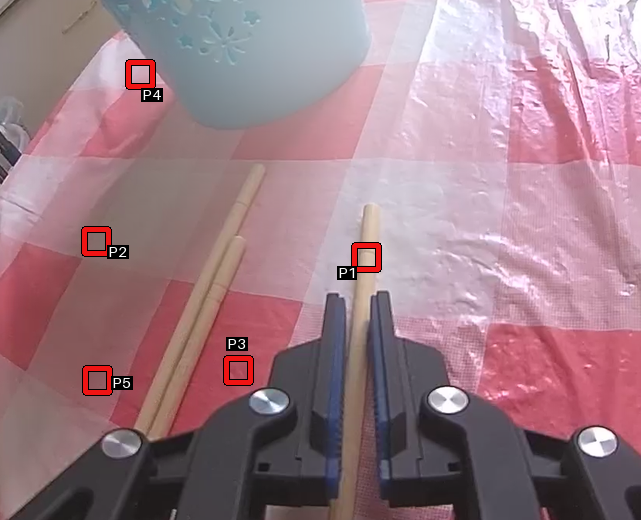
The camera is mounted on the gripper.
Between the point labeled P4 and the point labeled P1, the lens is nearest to the point labeled P1.
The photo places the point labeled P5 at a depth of 15.3 cm.
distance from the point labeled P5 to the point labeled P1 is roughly 10.4 cm
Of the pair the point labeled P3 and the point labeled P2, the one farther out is the point labeled P2.
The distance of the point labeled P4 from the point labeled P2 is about 12.6 cm.
